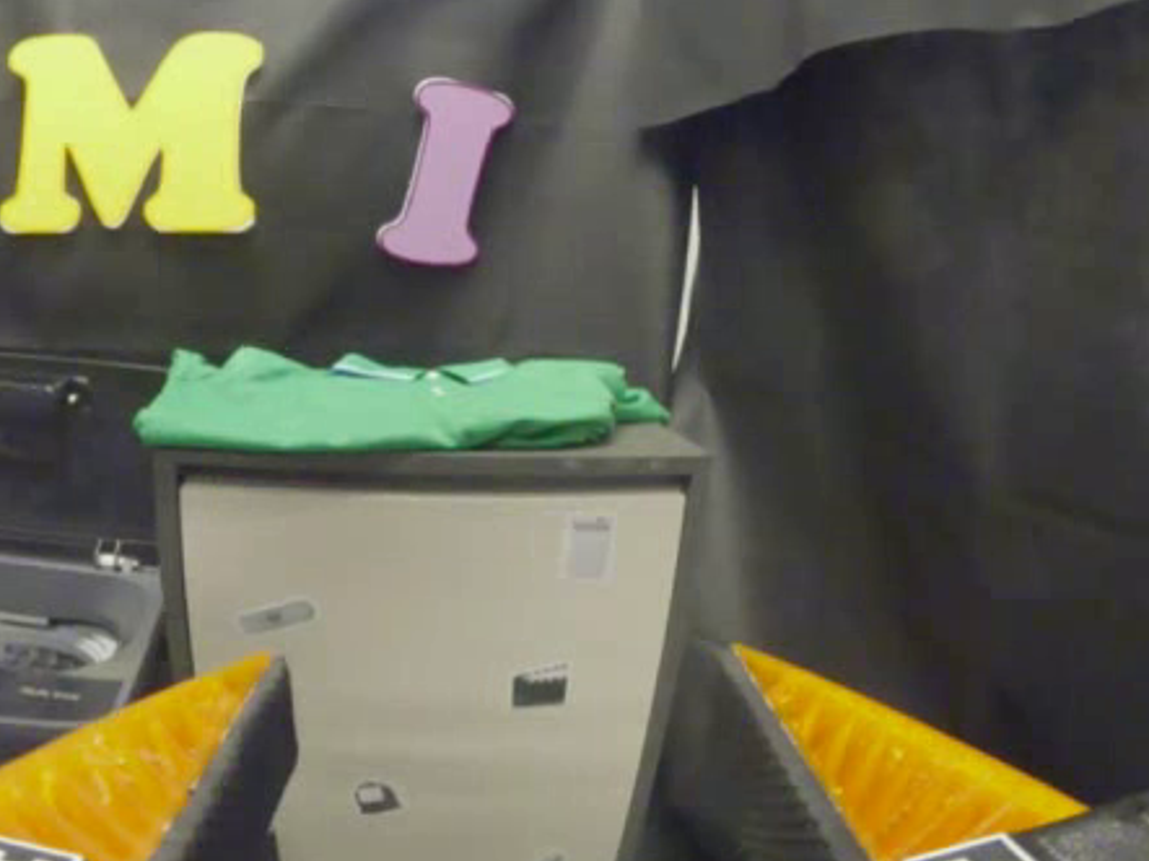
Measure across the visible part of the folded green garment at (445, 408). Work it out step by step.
True size ≈ 38.3 cm
Endpoints: (155, 396), (663, 417)
Apparent size = √((663 − 155)² + (417 − 396)²) = 508 px
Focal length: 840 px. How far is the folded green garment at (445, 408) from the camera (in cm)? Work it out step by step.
Depth = focal length × true size ÷ apparent size = 840 × 38.3 ÷ 508 = 63.3 cm
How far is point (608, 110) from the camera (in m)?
1.173
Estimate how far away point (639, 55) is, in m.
1.151
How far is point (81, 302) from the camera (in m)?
1.045
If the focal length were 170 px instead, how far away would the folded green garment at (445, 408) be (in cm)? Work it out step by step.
Depth = focal length × true size ÷ apparent size = 170 × 38.3 ÷ 508 = 12.8 cm
